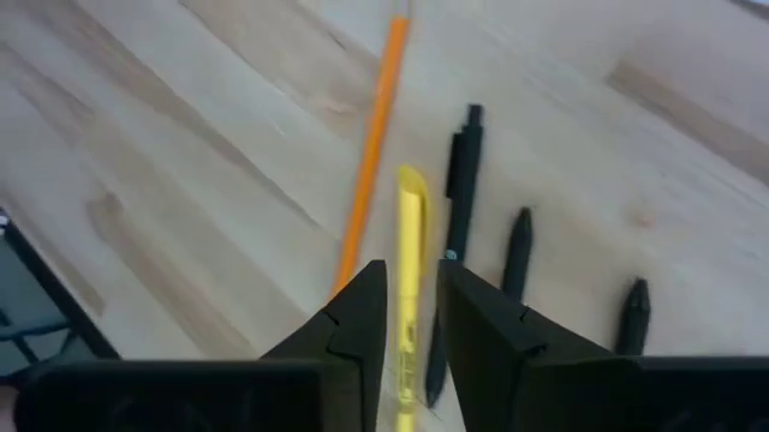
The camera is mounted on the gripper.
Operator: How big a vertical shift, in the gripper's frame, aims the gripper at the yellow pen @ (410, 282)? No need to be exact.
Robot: That's 4cm down, gripper frame.
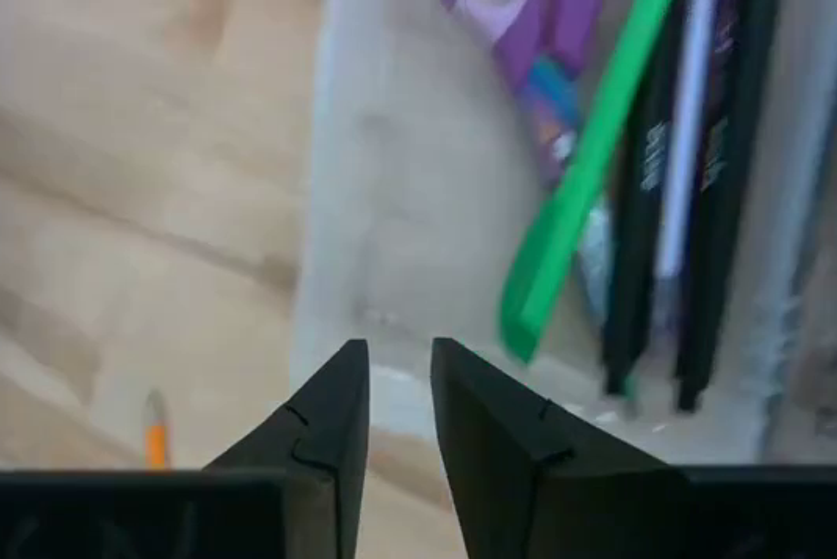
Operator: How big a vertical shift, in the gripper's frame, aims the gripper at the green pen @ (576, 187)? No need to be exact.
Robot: That's 3cm up, gripper frame.
